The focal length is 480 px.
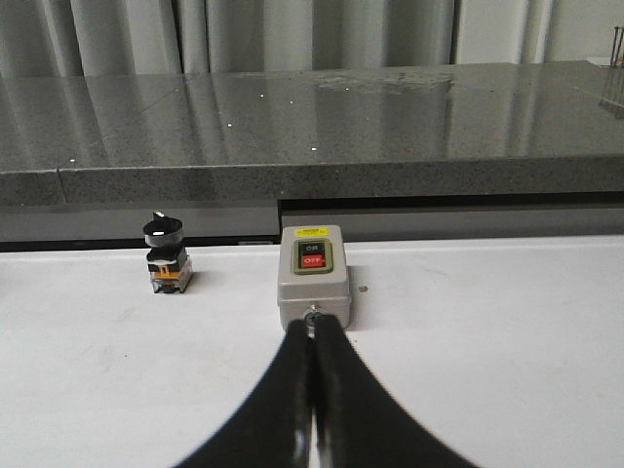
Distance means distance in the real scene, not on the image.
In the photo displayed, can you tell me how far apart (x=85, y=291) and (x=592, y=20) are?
108.7 cm

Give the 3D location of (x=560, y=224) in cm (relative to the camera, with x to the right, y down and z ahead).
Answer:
(27.4, 0.2, 52.8)

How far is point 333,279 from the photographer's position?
1.247ft

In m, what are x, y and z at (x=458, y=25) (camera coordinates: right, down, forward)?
(0.322, -0.423, 1.040)

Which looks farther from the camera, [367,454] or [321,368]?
[321,368]

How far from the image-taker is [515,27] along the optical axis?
1018mm

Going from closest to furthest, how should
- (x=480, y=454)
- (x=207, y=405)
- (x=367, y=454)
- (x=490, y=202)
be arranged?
(x=367, y=454)
(x=480, y=454)
(x=207, y=405)
(x=490, y=202)

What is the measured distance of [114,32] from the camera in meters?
1.065

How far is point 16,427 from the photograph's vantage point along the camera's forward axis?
1.057 feet

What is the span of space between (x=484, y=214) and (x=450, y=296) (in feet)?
0.425

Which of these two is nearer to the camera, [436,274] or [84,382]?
[84,382]

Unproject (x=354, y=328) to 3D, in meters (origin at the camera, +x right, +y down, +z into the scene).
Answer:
(0.038, 0.088, 0.403)

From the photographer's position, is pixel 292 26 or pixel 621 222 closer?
pixel 621 222

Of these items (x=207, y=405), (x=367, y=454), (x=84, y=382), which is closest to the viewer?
(x=367, y=454)

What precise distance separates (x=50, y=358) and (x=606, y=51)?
1.161 metres

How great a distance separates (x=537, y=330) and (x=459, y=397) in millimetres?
107

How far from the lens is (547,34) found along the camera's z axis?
1.014 m

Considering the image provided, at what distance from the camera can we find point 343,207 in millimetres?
528

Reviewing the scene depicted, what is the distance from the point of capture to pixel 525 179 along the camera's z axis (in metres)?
0.489

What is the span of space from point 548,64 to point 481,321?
0.806 meters

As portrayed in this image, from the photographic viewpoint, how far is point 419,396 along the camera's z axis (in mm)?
335

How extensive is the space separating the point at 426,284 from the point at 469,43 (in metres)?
0.774

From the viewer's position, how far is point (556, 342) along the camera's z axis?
379 mm
